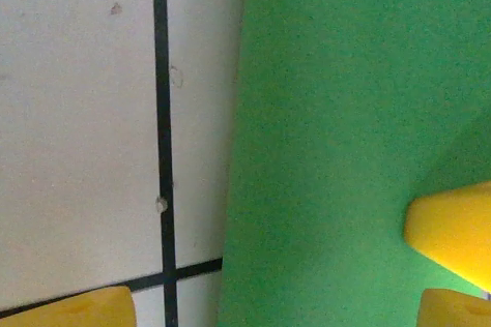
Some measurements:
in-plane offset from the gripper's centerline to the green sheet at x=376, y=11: Right 30 mm, up 57 mm
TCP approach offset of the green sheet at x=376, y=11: 61 mm
